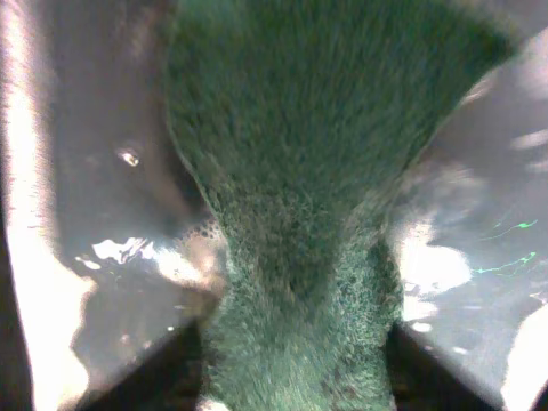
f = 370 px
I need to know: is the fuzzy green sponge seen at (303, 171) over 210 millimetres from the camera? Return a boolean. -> False
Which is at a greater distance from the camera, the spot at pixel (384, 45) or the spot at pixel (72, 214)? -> The spot at pixel (72, 214)
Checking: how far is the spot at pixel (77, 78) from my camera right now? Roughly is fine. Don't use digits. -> Ninety millimetres
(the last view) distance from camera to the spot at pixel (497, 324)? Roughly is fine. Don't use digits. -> One hundred seventeen millimetres
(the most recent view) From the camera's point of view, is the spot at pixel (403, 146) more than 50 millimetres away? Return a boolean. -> True
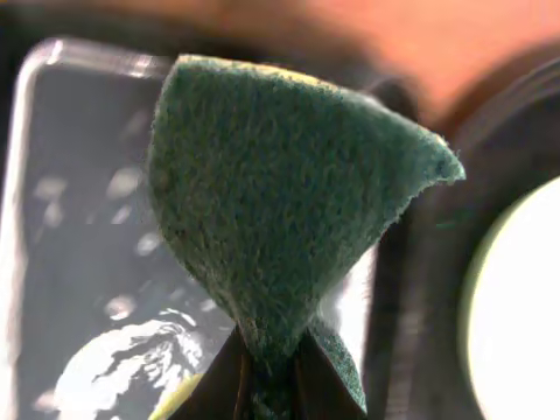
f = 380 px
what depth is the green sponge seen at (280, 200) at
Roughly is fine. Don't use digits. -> Eighty-two millimetres
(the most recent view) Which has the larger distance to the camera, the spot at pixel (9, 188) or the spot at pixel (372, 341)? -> The spot at pixel (372, 341)
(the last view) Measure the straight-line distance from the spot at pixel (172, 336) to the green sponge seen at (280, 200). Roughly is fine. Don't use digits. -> One hundred twenty-three millimetres
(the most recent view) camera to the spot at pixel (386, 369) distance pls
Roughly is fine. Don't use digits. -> One hundred eighty-three millimetres
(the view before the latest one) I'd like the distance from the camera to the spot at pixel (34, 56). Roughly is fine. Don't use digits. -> Eighty-eight millimetres
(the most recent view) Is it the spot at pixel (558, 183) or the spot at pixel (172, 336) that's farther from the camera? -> The spot at pixel (558, 183)
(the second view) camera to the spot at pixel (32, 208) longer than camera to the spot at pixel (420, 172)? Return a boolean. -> True
